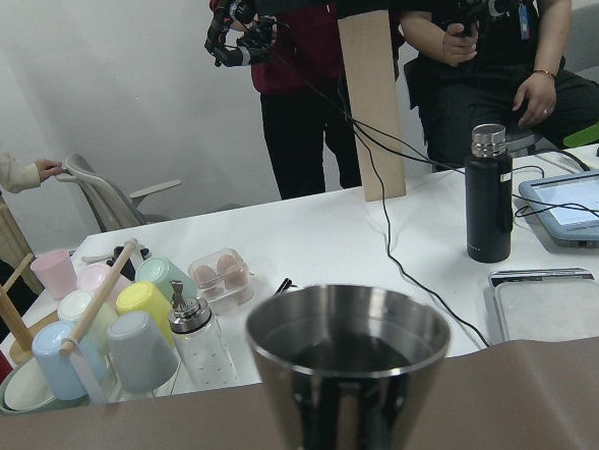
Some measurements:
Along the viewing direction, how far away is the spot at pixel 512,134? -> Close to 129cm.
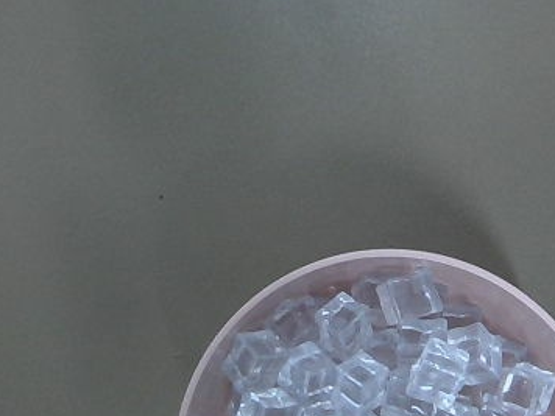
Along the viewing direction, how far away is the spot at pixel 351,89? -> Close to 43cm.
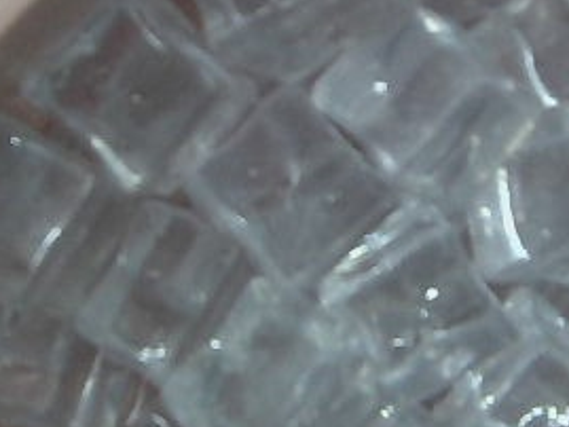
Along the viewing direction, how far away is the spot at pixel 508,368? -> Close to 16cm.
